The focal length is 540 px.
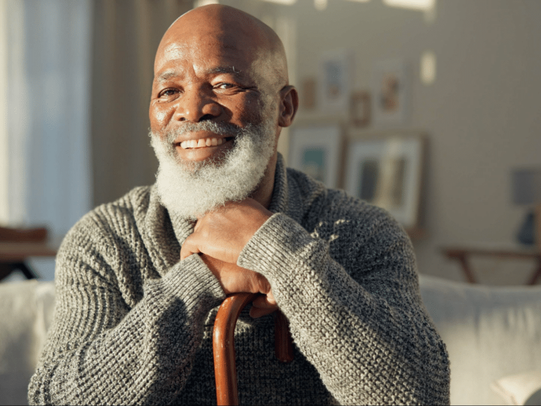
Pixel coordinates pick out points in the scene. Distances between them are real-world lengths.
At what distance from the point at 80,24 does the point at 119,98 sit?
1.91 feet

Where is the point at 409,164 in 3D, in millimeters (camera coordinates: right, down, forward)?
(1009, -279, 3932)

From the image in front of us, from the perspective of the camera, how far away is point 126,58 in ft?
13.1

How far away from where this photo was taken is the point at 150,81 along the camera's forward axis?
3985 millimetres

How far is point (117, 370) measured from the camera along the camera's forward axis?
0.84 metres

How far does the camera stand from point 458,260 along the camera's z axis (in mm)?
3740

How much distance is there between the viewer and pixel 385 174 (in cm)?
402

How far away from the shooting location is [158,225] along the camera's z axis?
40.7 inches

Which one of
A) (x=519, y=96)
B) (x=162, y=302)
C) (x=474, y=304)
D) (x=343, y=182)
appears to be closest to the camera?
(x=162, y=302)

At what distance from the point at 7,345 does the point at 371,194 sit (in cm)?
318

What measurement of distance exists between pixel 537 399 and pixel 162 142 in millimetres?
961

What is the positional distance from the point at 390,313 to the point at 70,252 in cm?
59

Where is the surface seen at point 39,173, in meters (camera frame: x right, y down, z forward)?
(-1.62, -0.21, 3.80)

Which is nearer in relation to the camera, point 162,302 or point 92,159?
point 162,302

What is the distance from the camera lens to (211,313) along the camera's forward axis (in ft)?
3.34

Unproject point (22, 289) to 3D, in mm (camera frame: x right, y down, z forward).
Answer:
(-623, 217, 1358)

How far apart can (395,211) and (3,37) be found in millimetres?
2978

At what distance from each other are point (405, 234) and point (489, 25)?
10.2 feet

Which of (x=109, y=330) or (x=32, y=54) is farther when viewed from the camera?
(x=32, y=54)

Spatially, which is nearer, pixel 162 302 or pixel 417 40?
pixel 162 302

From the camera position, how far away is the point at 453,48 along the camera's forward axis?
379 cm

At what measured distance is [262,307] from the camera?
0.88 metres

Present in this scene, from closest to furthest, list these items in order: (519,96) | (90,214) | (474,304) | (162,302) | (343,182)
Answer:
(162,302) → (90,214) → (474,304) → (519,96) → (343,182)
